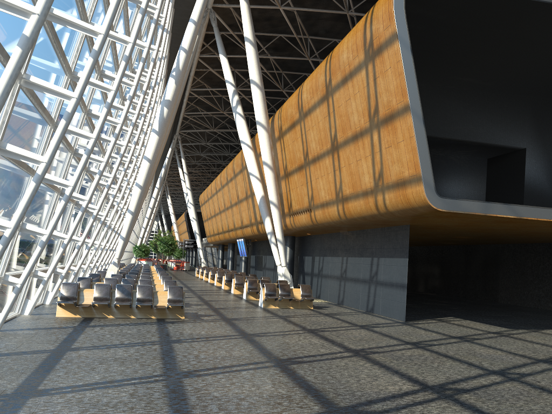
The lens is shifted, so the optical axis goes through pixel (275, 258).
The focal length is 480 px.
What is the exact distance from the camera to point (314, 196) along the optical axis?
57.3 feet

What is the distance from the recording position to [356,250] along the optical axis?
18517mm

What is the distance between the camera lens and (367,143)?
507 inches

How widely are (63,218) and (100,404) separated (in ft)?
34.2

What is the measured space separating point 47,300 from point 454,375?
12.3 metres

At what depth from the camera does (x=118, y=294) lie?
12.6m

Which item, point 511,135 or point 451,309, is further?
point 451,309

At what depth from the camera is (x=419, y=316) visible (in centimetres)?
1655

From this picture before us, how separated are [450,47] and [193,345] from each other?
458 inches

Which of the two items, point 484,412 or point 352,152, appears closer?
point 484,412

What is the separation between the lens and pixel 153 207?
51054mm

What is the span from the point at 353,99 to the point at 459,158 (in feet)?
30.3

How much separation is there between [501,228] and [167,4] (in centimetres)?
1286

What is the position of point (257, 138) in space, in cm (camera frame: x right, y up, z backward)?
(-89, 591, -2336)

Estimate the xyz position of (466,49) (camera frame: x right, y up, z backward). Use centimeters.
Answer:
(575, 631, -1434)

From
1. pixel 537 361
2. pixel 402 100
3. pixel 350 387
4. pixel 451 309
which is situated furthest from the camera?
pixel 451 309

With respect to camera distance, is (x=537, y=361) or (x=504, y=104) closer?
(x=537, y=361)

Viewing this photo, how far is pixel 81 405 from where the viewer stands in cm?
533

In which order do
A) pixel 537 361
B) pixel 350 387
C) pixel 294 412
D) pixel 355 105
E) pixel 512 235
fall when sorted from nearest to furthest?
1. pixel 294 412
2. pixel 350 387
3. pixel 537 361
4. pixel 355 105
5. pixel 512 235

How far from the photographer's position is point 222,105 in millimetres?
48913

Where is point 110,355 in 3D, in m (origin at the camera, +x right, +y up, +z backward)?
(-2.77, -1.62, -7.95)

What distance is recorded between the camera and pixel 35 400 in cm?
542

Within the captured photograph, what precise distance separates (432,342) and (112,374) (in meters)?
7.29
